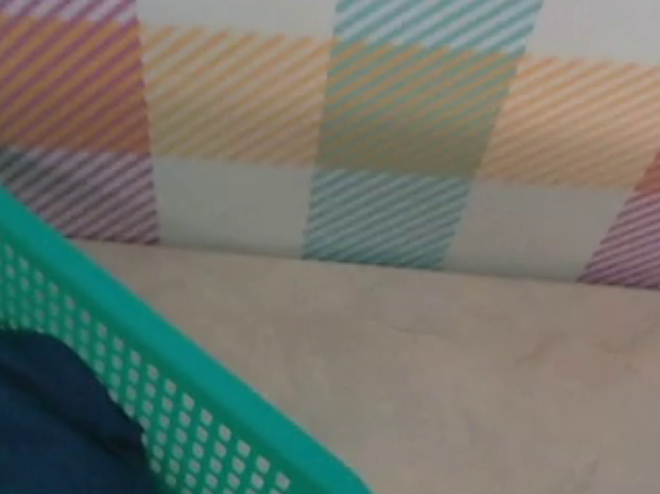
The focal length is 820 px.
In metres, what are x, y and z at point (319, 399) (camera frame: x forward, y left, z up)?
(0.445, 0.006, -0.084)

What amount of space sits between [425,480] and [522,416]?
69mm

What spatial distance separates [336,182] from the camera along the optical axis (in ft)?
1.468

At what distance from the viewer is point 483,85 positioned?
39.1cm

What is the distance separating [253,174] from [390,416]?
15.1 cm

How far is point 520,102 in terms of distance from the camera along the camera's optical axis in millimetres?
400

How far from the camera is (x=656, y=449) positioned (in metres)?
0.450

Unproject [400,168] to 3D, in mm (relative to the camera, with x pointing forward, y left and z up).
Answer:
(438, -37, 42)

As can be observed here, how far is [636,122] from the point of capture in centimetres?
41.0

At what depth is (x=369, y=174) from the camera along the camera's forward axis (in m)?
0.443

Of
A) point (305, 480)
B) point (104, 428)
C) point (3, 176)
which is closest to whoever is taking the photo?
point (305, 480)

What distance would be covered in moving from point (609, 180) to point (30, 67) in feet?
0.994

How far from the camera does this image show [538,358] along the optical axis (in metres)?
0.475

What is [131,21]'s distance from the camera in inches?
14.18

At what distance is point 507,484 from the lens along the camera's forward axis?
1.405ft

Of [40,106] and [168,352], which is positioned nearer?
[168,352]

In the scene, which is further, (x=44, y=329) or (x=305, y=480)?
(x=44, y=329)

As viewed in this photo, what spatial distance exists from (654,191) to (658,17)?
12.0cm

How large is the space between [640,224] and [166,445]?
292 millimetres

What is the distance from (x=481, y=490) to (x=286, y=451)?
5.99 inches

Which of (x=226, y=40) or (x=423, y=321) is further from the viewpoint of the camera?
(x=423, y=321)

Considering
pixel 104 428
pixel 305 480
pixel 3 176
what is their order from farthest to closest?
pixel 3 176 > pixel 104 428 > pixel 305 480

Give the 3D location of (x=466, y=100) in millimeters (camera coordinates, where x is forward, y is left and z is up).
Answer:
(399, -65, 71)
